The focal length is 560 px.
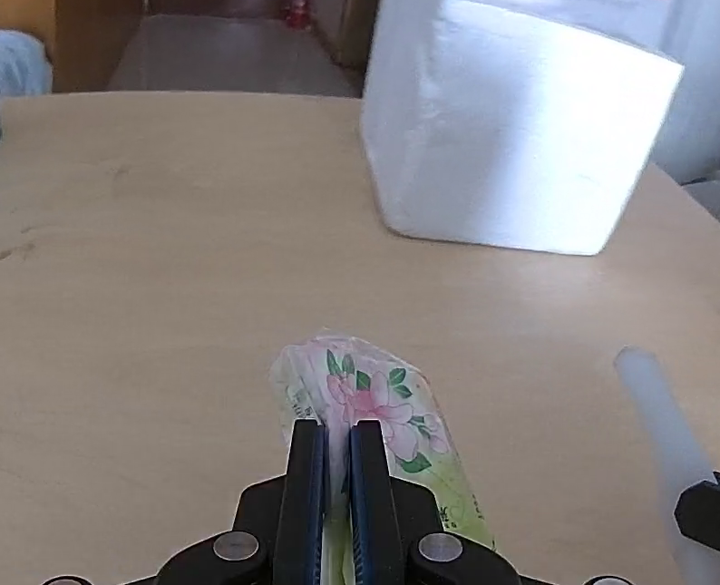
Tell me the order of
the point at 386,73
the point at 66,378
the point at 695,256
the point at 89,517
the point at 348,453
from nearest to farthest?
the point at 348,453, the point at 89,517, the point at 66,378, the point at 386,73, the point at 695,256

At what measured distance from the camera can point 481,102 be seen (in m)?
0.306

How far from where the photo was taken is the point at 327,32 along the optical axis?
318.1cm

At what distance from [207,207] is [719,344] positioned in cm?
37.9

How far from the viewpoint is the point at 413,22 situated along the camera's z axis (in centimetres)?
32.2

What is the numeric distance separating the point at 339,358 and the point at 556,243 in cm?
29.7

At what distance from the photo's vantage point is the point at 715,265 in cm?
44.5

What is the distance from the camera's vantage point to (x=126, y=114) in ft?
1.473

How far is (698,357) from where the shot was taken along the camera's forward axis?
1.085 ft

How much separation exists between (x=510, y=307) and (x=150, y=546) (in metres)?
0.241

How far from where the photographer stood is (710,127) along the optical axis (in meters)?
1.982

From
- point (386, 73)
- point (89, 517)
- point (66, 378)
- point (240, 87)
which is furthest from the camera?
point (240, 87)

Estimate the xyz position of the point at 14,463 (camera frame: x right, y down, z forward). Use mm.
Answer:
(-141, 70, 190)

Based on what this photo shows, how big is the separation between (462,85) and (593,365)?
0.581ft

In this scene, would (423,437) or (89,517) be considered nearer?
(423,437)

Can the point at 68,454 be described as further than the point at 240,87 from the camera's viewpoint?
No

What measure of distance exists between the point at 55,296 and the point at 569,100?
0.316m

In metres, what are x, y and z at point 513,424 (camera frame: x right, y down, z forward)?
(0.075, 0.064, 0.260)

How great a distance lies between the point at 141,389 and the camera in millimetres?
235

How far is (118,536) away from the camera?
0.179 metres

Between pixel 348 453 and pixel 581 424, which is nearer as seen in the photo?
pixel 348 453

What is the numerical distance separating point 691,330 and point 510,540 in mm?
240

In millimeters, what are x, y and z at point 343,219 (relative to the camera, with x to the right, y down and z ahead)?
(-11, -49, 374)
